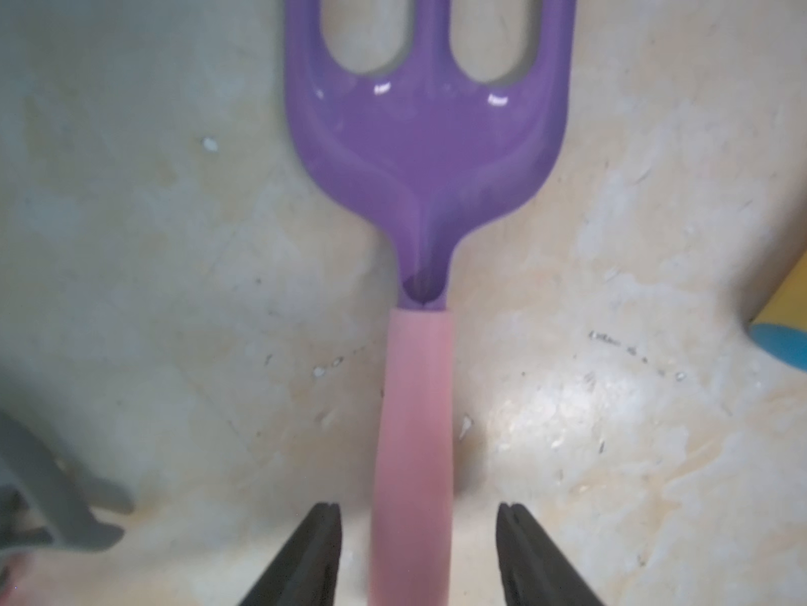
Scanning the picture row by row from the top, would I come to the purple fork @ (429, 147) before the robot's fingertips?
yes
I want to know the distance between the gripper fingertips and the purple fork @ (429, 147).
92 mm
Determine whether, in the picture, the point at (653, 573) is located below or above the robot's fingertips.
below
